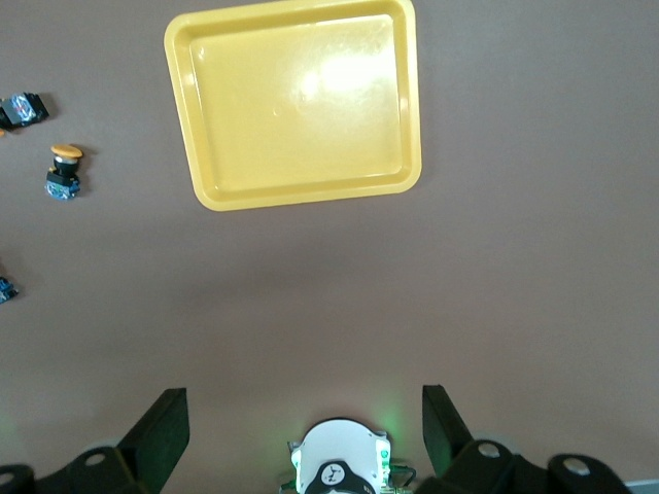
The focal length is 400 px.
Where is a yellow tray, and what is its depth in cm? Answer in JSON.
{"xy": [296, 92], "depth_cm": 56.4}
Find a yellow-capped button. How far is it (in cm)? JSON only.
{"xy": [63, 149], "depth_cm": 57.5}
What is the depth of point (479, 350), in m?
0.680
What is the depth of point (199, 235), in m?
0.634
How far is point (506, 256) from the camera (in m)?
0.628
